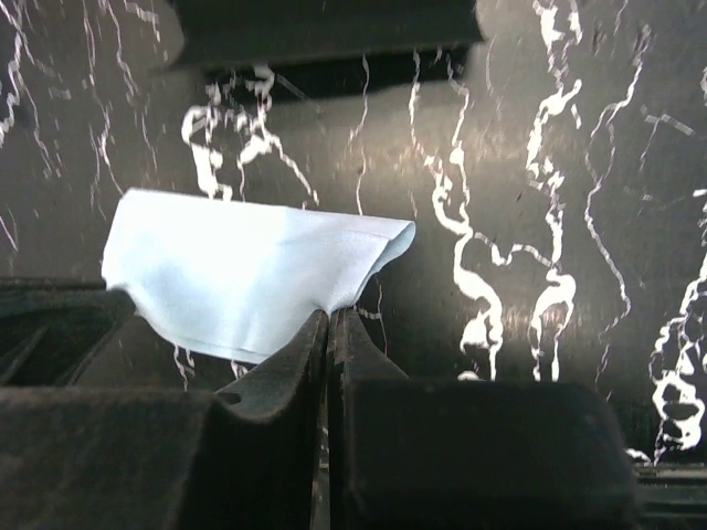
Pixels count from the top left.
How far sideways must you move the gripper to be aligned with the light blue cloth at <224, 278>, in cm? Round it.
left by 4

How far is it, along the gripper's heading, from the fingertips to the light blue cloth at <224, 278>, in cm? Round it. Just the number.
2

